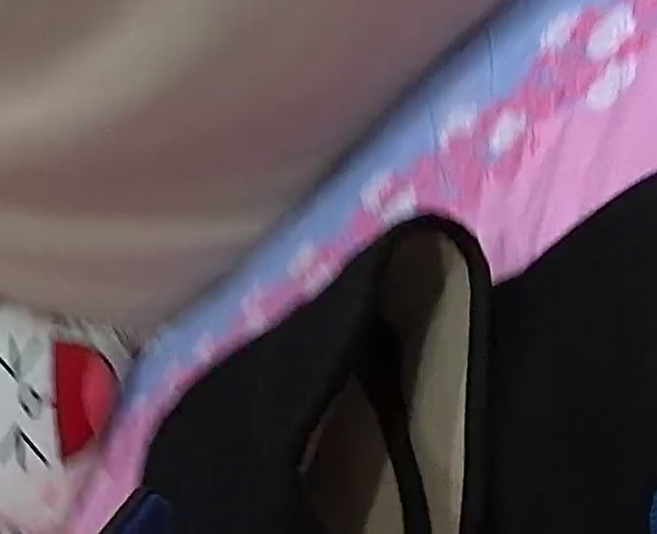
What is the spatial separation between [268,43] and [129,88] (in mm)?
121

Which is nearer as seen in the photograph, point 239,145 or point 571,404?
point 571,404

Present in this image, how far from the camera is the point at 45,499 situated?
77.7 centimetres

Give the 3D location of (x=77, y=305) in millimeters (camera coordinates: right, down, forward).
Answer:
(-361, 49, 801)

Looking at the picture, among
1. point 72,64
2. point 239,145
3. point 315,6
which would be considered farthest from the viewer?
point 239,145

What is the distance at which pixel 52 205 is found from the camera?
0.608 meters

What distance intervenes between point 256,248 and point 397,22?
0.326m

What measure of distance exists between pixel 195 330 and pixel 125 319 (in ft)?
0.518

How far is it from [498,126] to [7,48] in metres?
0.397

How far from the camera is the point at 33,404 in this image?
0.793m

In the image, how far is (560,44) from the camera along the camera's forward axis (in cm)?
34.8

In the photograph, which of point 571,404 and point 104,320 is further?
point 104,320

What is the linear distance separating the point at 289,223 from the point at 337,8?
0.279 meters

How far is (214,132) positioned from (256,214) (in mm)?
144

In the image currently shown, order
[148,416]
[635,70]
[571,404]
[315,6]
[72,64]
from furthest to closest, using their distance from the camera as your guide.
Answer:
[148,416] → [72,64] → [315,6] → [635,70] → [571,404]

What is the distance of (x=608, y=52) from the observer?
293mm

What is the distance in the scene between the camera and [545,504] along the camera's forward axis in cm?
15.0

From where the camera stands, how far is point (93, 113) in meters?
0.466

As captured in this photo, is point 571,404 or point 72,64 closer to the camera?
point 571,404

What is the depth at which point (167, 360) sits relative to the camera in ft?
2.542

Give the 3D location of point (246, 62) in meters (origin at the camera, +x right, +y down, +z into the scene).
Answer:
(-0.064, -0.153, 0.427)

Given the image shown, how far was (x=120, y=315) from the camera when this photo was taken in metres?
0.814

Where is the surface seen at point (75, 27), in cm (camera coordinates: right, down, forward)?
(-20.0, -18.7, 40.9)
